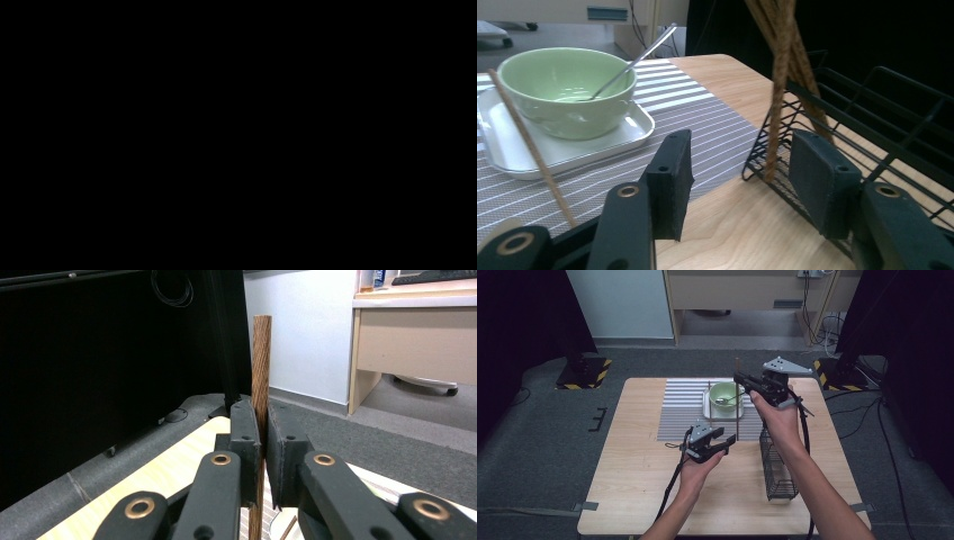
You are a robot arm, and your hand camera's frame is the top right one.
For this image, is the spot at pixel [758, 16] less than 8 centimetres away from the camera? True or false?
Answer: False
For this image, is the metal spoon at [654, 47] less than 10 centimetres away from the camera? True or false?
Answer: False
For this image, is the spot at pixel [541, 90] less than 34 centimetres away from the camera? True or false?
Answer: True
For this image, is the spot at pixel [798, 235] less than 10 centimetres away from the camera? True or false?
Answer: False
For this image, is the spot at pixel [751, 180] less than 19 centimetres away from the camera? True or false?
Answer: False
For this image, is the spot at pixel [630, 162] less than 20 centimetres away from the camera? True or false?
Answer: False
